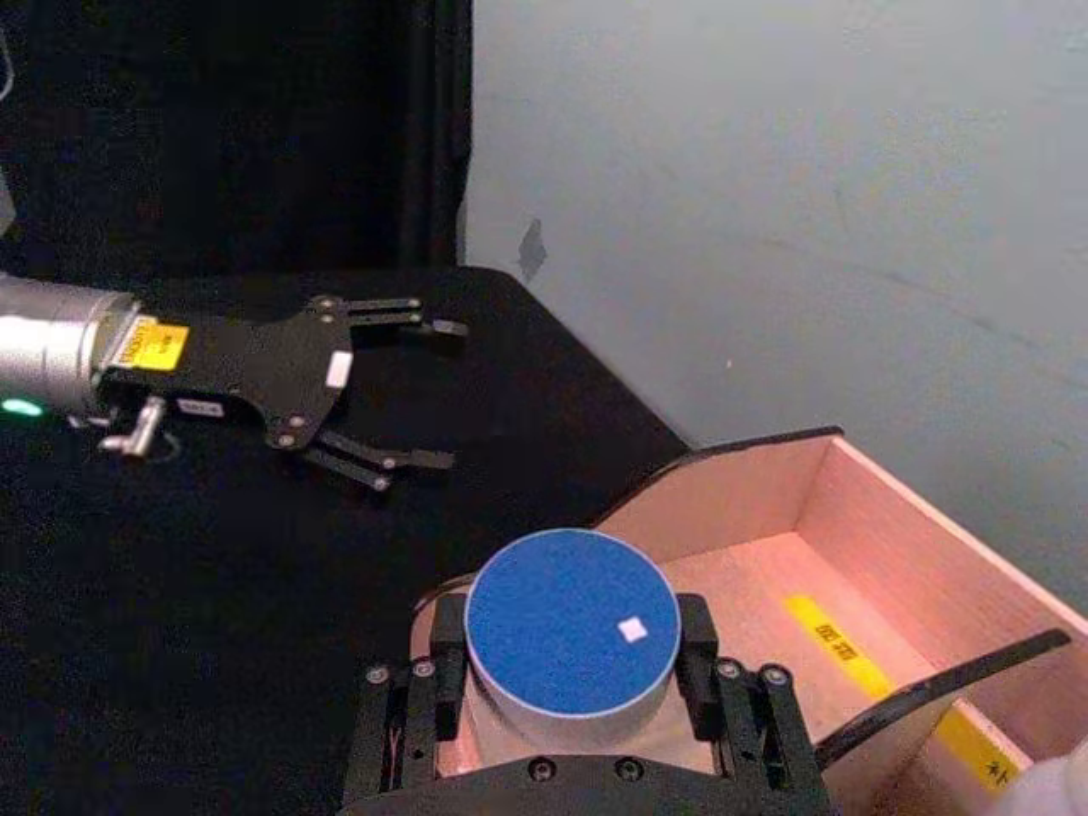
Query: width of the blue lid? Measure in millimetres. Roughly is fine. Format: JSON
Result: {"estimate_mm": 46}
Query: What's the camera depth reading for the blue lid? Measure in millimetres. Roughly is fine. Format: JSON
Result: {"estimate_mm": 145}
